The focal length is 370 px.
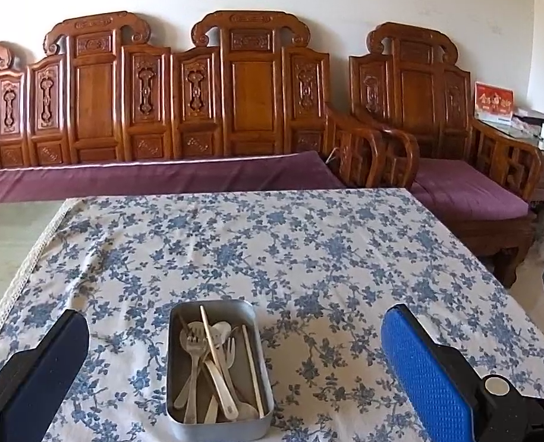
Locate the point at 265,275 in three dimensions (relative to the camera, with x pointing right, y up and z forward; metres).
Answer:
(-0.012, -0.103, 0.680)

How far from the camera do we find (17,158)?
143.2cm

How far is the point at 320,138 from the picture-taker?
163.6cm

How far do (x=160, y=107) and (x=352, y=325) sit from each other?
1295 millimetres

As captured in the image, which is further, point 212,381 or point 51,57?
point 51,57

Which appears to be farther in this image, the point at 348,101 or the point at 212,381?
the point at 348,101

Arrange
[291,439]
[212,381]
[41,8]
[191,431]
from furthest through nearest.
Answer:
[41,8]
[212,381]
[291,439]
[191,431]

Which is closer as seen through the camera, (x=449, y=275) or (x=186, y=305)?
(x=186, y=305)

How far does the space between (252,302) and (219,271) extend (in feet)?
0.339

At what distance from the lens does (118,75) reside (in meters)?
1.422

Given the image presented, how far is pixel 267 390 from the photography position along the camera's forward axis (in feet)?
1.329

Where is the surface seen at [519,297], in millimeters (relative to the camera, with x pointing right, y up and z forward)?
(1173, -364, 1410)

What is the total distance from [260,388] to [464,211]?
106.3cm

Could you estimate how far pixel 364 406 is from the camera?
1.429 feet

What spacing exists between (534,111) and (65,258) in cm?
241.7

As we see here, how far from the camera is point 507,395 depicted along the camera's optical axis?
69 millimetres

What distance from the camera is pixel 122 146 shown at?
151.0 cm

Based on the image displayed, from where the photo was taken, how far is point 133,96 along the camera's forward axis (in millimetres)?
1462

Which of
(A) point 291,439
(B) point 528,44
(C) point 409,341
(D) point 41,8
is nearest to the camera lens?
(C) point 409,341

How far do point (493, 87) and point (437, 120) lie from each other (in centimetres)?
44.7

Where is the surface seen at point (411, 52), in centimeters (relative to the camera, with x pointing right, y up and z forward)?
(70.3, 81.5, 157.5)

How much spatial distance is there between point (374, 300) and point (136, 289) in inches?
16.79

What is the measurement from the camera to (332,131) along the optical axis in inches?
61.55
